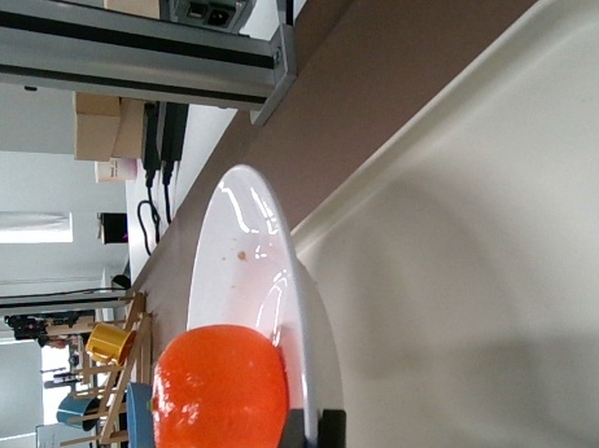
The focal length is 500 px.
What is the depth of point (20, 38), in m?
0.271
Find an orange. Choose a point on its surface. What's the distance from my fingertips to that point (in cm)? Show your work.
Where the fingertips would meet: at (319, 441), depth ≈ 16.4 cm
Orange: at (221, 389), depth ≈ 21.2 cm
Forward = object depth - fingertip depth = 21.2 - 16.4 = 4.8 cm
Right of the fingertips ≈ -4.5 cm
Down from the fingertips ≈ -0.4 cm
Total distance = √(forward² + right² + down²) = √(4.8² + (-4.5)² + (-0.4)²) = 6.6 cm
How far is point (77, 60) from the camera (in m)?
0.289
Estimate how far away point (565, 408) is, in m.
0.165
